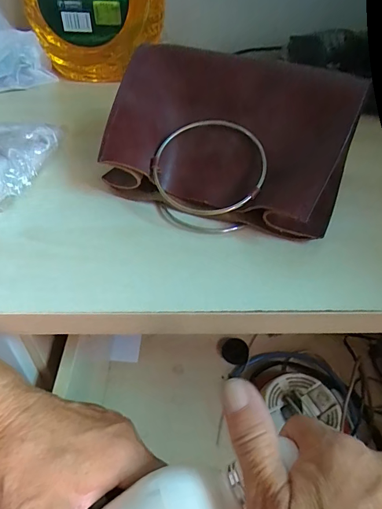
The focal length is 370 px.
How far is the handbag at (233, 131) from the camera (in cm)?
33.8
